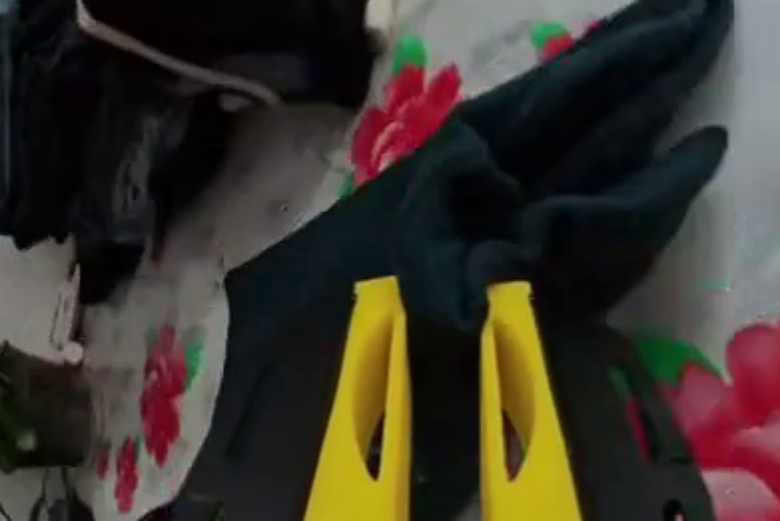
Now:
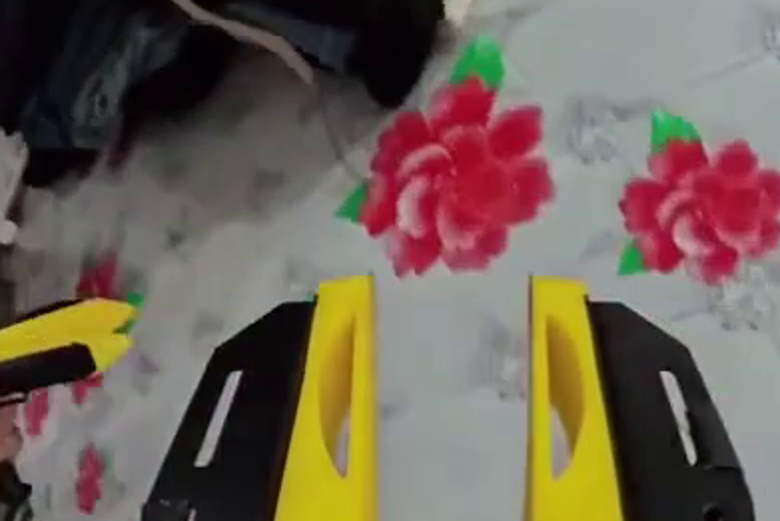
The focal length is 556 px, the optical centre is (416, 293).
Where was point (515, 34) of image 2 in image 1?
[427, 22]
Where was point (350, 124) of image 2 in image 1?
[330, 137]
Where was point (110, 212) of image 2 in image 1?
[161, 296]
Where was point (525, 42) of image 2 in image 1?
[435, 25]
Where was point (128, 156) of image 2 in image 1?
[166, 245]
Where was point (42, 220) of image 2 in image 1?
[104, 334]
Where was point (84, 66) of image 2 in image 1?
[112, 163]
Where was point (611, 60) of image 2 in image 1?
[496, 7]
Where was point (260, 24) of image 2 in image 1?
[238, 77]
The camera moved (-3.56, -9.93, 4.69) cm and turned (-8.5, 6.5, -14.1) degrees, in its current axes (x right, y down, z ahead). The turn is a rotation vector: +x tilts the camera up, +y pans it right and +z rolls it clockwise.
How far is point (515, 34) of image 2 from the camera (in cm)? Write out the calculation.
In image 1: (427, 22)
Lens distortion: too large to triangulate
Depth ~ 30.6 cm
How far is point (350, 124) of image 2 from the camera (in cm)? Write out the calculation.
In image 1: (330, 137)
Lens distortion: small
Without the rotation = (330, 137) rotated by (8.5, -6.5, 14.1) degrees = (313, 14)
Disparity in y = 14 - 124 = -110 px
Pixels from centre = 14 - 293 = -279 px
Depth = (focal length * move down - pixels from centre * move ahead) / disparity = (556 * (-9.93) - (-279) * 4.69) / (-110) = (-5521.08 - (-1308.51)) / (-110) = -4212.57 / (-110) = 38.3 cm
